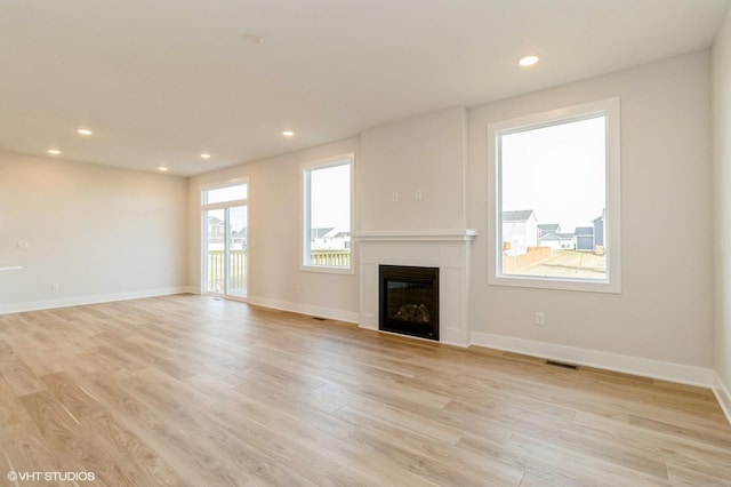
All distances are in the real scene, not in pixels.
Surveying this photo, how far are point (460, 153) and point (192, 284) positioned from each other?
6.81 meters

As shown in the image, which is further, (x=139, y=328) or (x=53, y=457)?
(x=139, y=328)

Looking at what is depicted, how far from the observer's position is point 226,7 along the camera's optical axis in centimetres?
224

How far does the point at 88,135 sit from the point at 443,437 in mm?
5888

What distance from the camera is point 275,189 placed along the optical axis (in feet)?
20.2

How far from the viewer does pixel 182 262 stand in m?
8.02

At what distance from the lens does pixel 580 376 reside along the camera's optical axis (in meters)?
2.99

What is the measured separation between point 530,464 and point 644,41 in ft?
10.4

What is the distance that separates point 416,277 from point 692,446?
270 centimetres

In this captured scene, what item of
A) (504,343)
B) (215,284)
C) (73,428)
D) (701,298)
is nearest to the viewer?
(73,428)

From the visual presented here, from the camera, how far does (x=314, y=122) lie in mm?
4445

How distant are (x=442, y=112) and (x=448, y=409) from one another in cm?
319

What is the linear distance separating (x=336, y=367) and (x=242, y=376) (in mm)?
828

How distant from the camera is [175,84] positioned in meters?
3.33

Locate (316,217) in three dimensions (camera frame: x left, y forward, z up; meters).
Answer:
(0.81, 5.67, 0.43)

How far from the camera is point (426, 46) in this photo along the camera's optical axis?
2703 mm

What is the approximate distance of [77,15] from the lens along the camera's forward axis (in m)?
2.30

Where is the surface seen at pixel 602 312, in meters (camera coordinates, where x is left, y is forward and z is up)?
(-2.22, 3.20, -0.65)

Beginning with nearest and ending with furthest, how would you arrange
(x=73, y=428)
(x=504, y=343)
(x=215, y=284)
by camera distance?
(x=73, y=428) → (x=504, y=343) → (x=215, y=284)

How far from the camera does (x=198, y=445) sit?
1.97 meters

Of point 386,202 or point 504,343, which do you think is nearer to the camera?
point 504,343

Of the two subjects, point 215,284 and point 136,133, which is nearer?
point 136,133

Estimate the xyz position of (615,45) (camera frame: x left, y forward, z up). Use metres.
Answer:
(-1.98, 2.70, 1.57)
